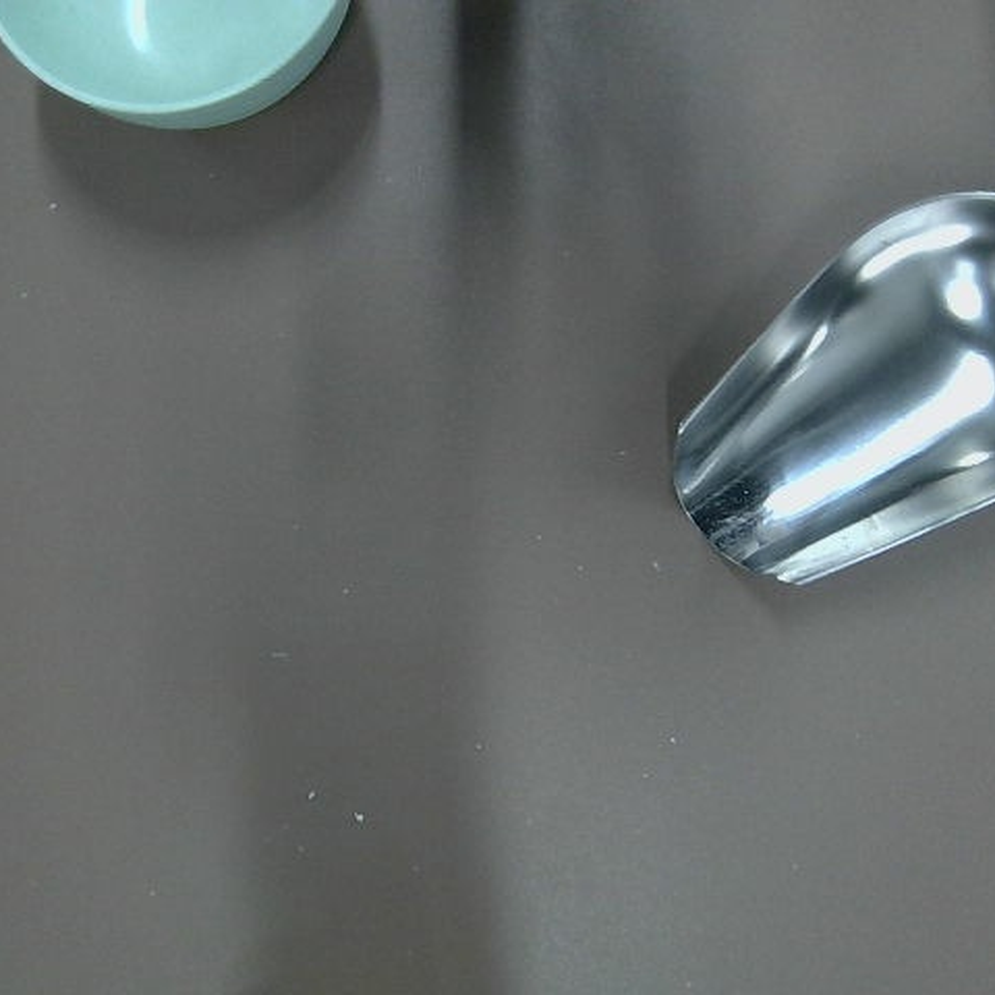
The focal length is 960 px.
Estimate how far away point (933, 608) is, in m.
0.344
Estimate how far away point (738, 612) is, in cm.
34.9
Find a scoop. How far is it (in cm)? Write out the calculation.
Pixel: (944, 363)
Opposite edges: (849, 248), (978, 506)
Span in the image = √((978 - 849)² + (506 - 248)²) = 288 px
Physical span ≈ 9.6 cm
Depth = focal length × physical span / span in the image = 960 × 9.6 / 288 = 32.0 cm
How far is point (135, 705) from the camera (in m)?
0.361
